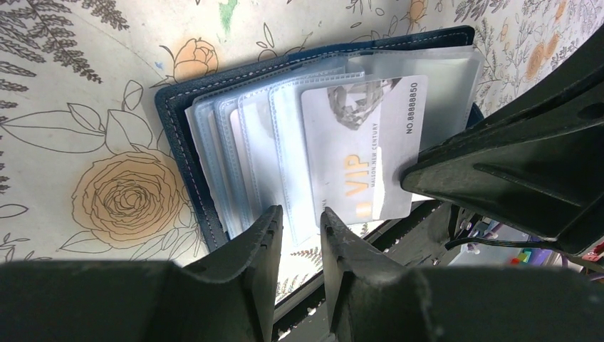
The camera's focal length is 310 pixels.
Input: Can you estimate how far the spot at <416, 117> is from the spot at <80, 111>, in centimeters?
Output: 13.1 centimeters
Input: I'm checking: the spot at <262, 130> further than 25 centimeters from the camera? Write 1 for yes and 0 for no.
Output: 0
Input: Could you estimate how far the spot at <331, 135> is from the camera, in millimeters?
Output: 139 millimeters
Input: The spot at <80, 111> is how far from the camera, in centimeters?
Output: 9.8 centimeters
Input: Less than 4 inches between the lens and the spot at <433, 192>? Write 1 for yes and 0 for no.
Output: 0
